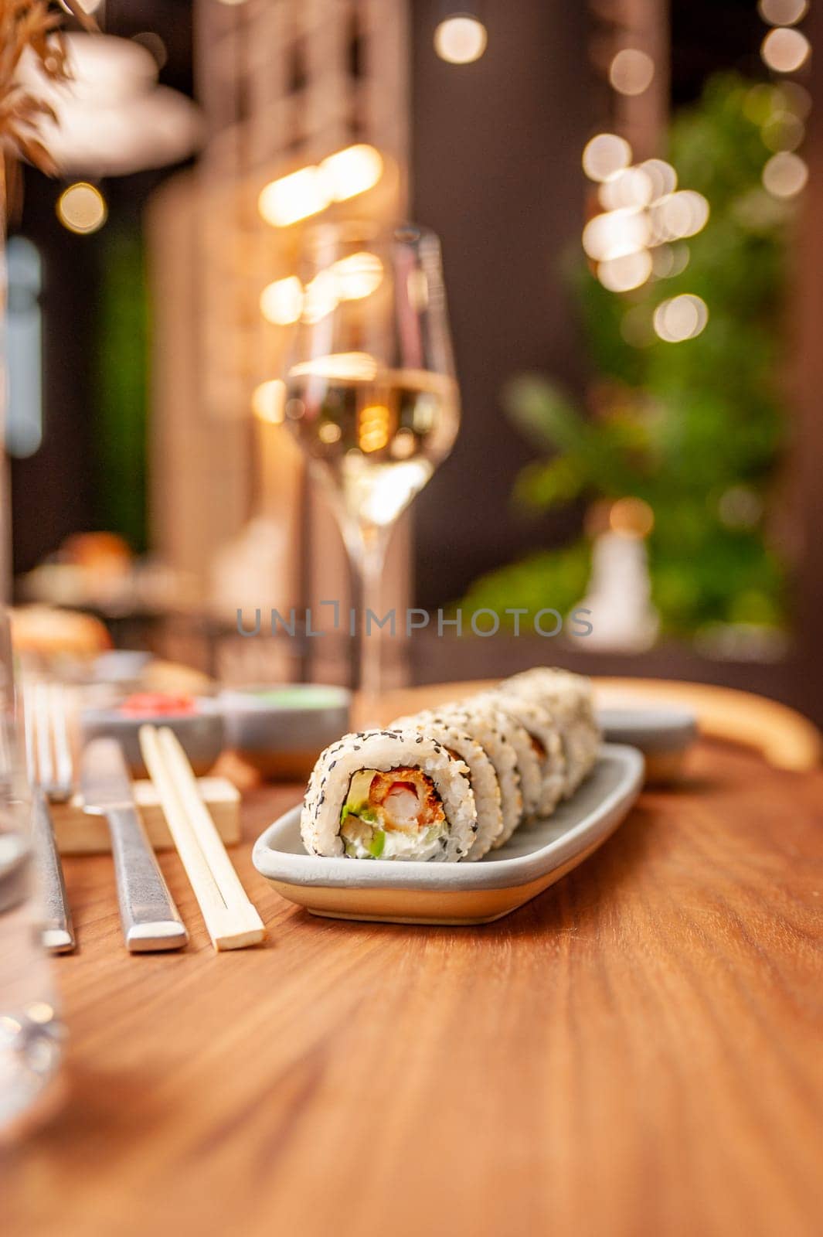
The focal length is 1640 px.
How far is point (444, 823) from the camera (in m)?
0.46
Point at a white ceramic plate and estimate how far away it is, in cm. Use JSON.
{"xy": [454, 881], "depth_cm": 43.2}
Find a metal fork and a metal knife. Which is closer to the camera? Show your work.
Metal fork: at (43, 792), depth: about 54.2 cm
Metal knife: at (130, 853), depth: about 47.3 cm
Compare the depths: 47.3 < 54.2
Closer: metal knife
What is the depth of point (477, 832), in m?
0.46
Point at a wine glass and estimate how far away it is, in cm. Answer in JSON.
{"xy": [371, 393], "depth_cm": 60.4}
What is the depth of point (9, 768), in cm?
35.4
